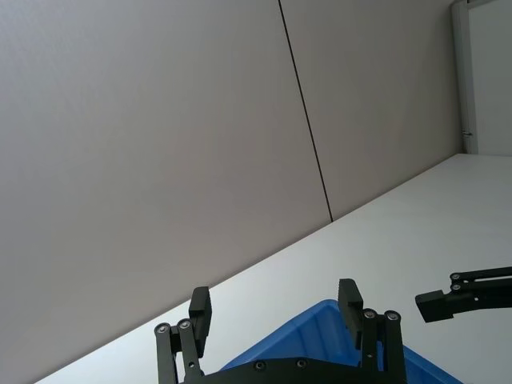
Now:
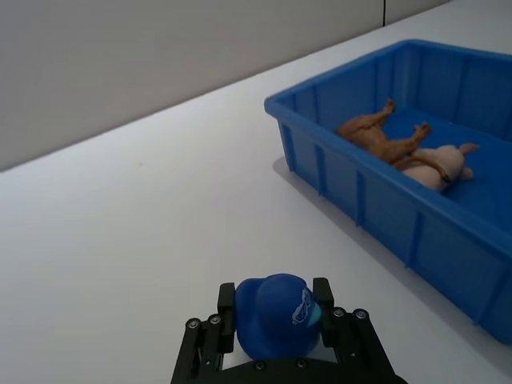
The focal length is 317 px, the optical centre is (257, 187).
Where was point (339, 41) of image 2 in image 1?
[293, 241]
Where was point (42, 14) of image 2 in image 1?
[7, 282]
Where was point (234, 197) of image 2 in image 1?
out of view
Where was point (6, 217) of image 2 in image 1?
out of view
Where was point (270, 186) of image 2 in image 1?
out of view
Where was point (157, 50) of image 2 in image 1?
[116, 287]
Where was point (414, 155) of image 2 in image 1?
out of view
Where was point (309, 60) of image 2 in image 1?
[263, 269]
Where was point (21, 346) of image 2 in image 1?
out of view
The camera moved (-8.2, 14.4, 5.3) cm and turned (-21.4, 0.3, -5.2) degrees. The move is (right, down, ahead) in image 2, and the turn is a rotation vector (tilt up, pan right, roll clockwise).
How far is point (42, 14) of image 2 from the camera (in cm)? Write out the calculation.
Same point in image 1: (7, 282)
Lens distortion: small
With the camera's turn undone = (7, 282) rotated by (21.4, -0.3, 5.2) degrees = (9, 139)
Disparity in y = 139 - 14 = 125 px
Pixels from centre = 139 - 187 = -48 px
Depth = (focal length * move down - pixels from centre * move ahead) / disparity = (317 * 14.4 - (-48) * 5.3) / 125 = (4564.8 - (-254.4)) / 125 = 4819.2 / 125 = 38.6 cm
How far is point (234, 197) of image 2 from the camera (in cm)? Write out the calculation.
Same point in image 1: out of view, so can't triangulate
Depth by eye ≈ 28.9 cm
